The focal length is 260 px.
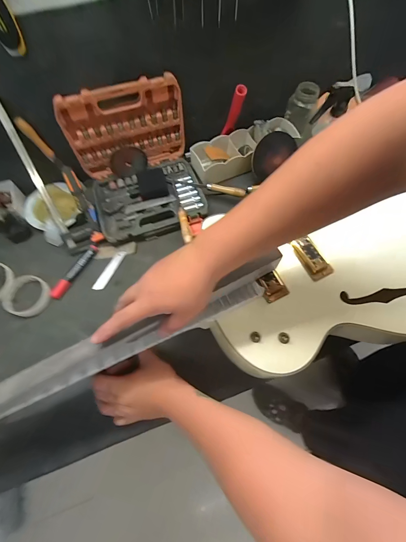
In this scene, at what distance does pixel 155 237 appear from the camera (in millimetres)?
606

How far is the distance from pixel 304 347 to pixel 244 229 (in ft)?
0.764

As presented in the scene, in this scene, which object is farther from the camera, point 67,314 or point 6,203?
point 6,203

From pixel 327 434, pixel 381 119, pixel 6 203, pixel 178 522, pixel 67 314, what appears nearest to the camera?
pixel 381 119

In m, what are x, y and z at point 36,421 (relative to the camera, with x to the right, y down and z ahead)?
(-0.287, 0.258, 0.449)

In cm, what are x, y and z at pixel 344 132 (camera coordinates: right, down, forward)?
(13.5, -13.2, 24.9)

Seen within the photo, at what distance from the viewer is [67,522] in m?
1.031

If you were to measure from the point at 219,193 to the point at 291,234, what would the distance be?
359 millimetres

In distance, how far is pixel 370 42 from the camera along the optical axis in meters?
0.673

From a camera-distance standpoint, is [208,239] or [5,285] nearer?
[208,239]

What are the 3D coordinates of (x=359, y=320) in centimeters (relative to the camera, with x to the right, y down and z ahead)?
(26.2, 8.3, 43.6)

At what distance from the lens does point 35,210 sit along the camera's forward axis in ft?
2.068

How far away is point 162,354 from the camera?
0.509m

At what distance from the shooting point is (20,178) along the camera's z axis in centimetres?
61.4

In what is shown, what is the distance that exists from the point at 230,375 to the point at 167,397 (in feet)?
0.536

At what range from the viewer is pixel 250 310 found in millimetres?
434

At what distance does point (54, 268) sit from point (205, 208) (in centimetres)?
36.3

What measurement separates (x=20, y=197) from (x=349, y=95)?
2.430ft

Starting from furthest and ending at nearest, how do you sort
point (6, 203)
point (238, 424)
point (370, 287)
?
point (6, 203) > point (370, 287) > point (238, 424)

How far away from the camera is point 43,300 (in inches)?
21.36

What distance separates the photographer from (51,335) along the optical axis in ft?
1.704

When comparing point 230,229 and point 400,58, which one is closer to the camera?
point 230,229

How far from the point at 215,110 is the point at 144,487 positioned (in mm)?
1546
